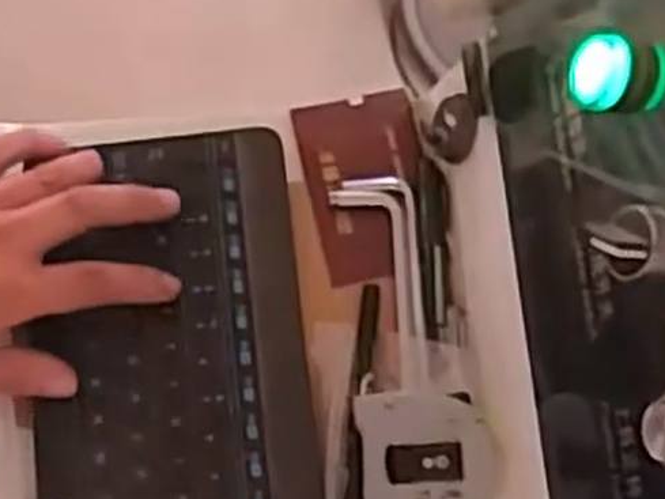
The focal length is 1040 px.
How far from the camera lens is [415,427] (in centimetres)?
48.1

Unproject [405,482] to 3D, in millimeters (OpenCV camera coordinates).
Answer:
(34, 108, 476)

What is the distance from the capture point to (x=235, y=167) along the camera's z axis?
55.1 centimetres

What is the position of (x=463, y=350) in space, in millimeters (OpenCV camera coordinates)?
(65, 51, 526)

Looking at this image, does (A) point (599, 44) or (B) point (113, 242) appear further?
(B) point (113, 242)

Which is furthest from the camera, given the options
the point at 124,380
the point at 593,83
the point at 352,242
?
the point at 352,242

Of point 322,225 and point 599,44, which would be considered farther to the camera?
point 322,225

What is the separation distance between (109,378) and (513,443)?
0.664 feet

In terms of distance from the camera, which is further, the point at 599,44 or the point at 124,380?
the point at 124,380

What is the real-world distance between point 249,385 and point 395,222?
119 mm

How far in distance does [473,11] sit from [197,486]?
0.27 m

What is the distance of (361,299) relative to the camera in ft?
1.78

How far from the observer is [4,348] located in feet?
1.58

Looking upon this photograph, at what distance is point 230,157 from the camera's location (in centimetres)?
55.3

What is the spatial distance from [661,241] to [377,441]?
6.17 inches

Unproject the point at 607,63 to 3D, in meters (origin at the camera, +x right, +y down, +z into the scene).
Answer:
(0.107, -0.072, 0.430)

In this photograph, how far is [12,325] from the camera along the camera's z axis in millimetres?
478

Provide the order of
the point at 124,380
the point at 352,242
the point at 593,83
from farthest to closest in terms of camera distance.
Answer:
the point at 352,242, the point at 124,380, the point at 593,83

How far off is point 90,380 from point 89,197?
8.8 cm

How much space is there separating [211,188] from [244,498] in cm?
16.2

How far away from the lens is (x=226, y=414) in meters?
0.50

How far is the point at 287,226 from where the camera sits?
22.15 inches

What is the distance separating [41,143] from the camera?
1.728 feet
